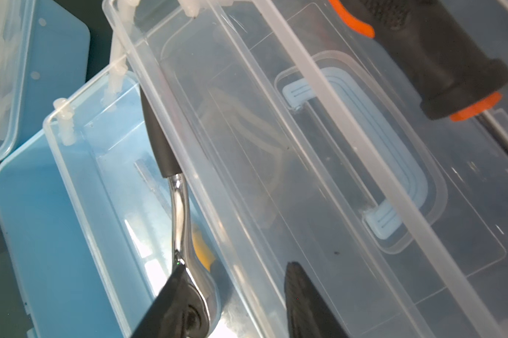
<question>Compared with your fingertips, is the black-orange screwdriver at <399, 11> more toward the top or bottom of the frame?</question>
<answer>The black-orange screwdriver at <399, 11> is closer to the top edge than the fingertips.</answer>
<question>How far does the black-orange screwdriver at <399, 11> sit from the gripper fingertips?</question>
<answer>Straight-line range from the fingertips to the black-orange screwdriver at <399, 11>: 4.3 inches.</answer>
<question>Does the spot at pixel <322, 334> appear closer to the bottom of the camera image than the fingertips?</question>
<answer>Yes.</answer>
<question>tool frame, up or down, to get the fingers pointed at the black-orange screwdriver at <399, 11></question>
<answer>In the gripper's own frame, pointing straight at the black-orange screwdriver at <399, 11> requires the gripper to move up.</answer>
